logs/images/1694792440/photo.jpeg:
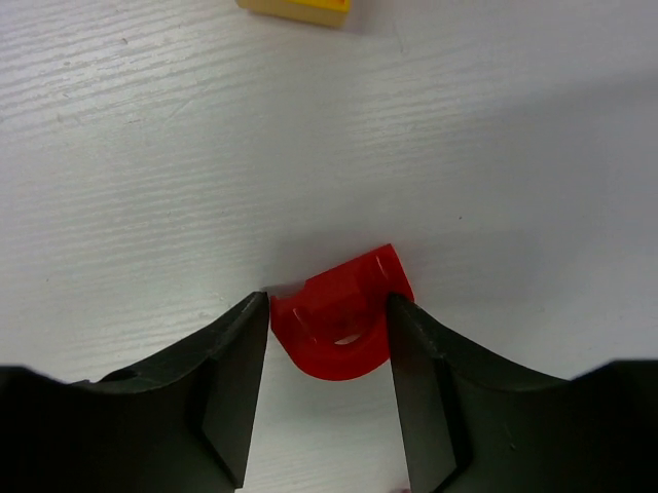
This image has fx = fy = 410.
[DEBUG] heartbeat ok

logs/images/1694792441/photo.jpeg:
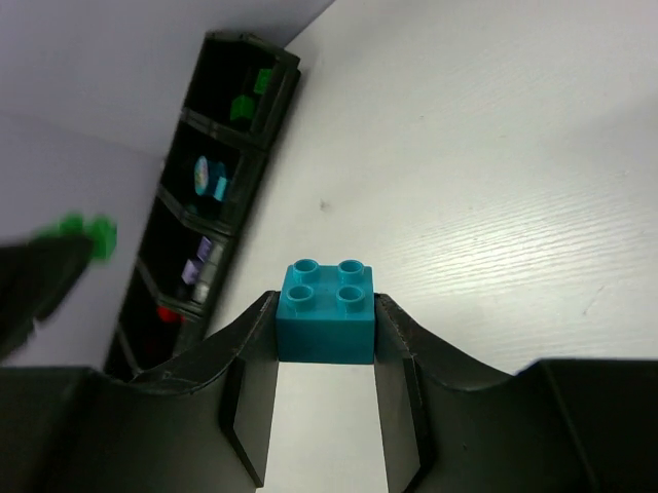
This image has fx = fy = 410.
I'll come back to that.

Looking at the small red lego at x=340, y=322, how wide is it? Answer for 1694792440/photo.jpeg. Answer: 5.0 centimetres.
